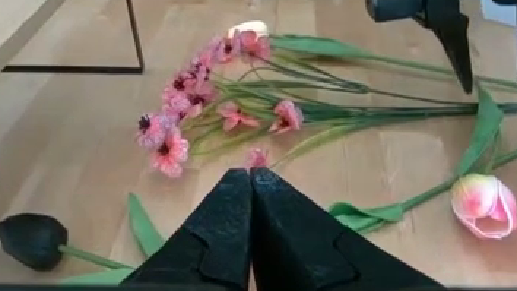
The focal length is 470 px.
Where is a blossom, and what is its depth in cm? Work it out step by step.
Pixel: (485, 209)
Edges: (465, 226), (505, 185)
Apparent size = √((505 − 465)² + (226 − 185)²) = 57 px
Real size ≈ 3.5 cm
Depth = focal length × real size ÷ apparent size = 470 × 3.5 ÷ 57 = 28.9 cm
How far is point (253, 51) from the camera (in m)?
0.440
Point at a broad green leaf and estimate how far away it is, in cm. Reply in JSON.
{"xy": [138, 224], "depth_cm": 33.0}
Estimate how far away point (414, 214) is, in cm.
32.0
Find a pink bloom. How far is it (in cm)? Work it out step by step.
Pixel: (170, 155)
Edges: (163, 171), (183, 139)
Apparent size = √((183 − 163)² + (171 − 139)²) = 38 px
Real size ≈ 2.8 cm
Depth = focal length × real size ÷ apparent size = 470 × 2.8 ÷ 38 = 34.6 cm
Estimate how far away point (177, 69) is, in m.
0.497
